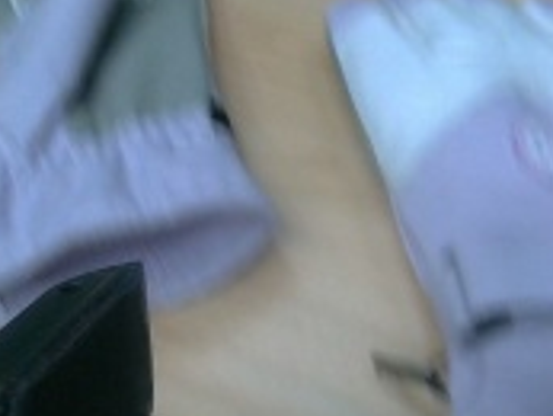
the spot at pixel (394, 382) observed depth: 0.223 m
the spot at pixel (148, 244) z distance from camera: 0.247 m
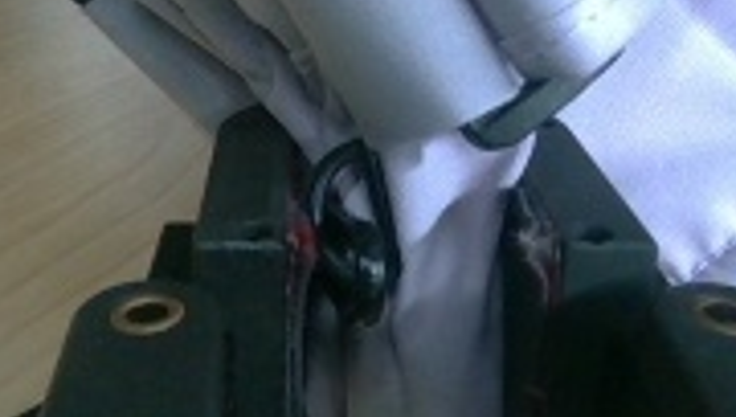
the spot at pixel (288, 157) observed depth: 0.093 m
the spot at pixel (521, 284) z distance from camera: 0.085 m
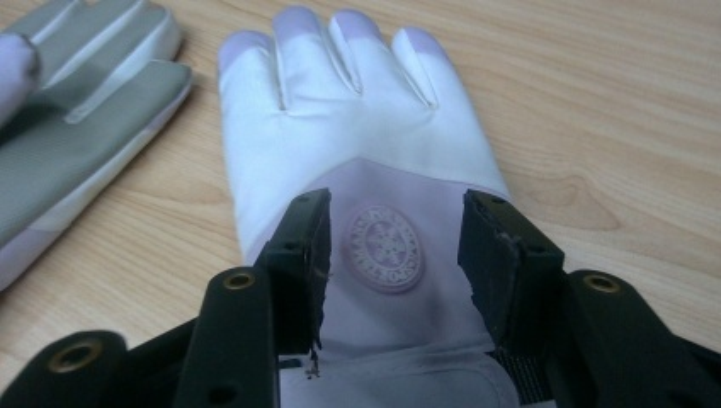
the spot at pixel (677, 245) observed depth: 0.151 m
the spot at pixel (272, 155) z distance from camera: 0.128 m
